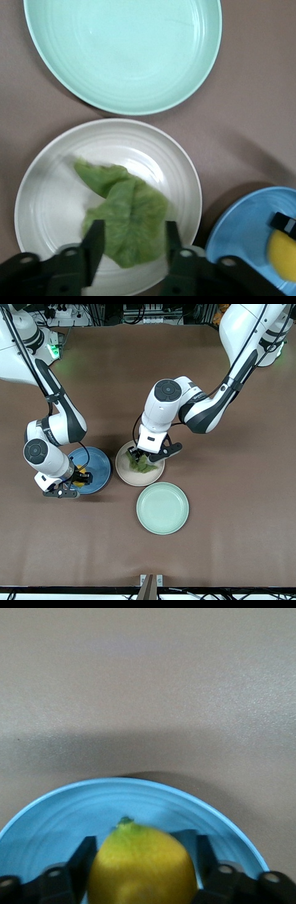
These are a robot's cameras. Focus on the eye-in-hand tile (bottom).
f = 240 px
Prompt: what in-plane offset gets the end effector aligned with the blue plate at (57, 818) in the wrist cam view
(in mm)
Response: left by 63; up by 16

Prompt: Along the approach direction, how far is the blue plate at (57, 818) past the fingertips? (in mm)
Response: 6

